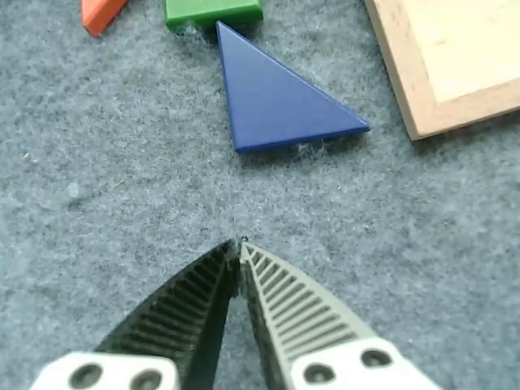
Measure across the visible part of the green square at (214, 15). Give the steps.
Real size ≈ 3.5 cm
Endpoints: (165, 15), (262, 15)
Apparent size = 262 − 165 = 97 px
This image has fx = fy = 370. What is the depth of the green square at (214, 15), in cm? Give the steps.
Distance from the camera = focal length × real size ÷ apparent size = 370 × 3.5 ÷ 97 = 13.4 cm
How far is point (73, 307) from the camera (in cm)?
13.9
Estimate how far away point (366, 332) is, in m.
0.083
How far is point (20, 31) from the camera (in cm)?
14.7
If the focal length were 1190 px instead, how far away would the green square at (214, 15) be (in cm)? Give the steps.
Distance from the camera = focal length × real size ÷ apparent size = 1190 × 3.5 ÷ 97 = 42.9 cm
